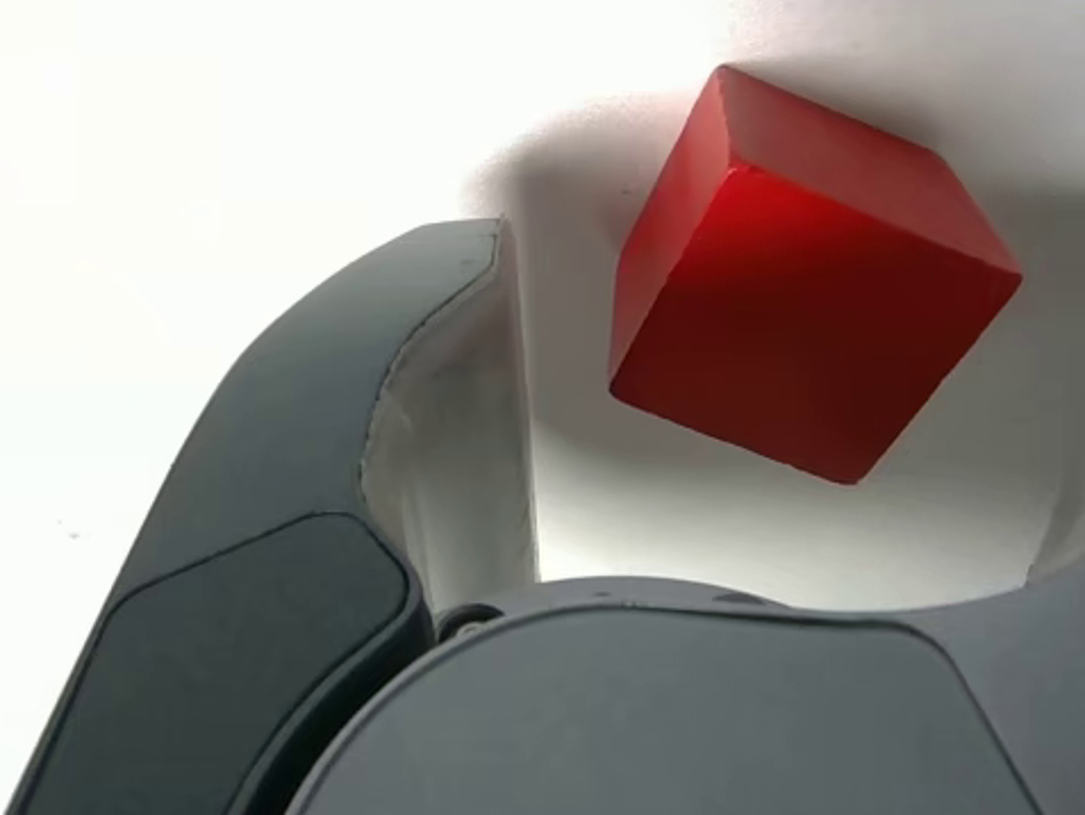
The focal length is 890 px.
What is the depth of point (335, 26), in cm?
14.7
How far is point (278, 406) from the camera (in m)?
0.09
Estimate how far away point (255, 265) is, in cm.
17.4
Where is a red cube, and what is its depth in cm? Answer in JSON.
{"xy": [808, 274], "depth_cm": 11.3}
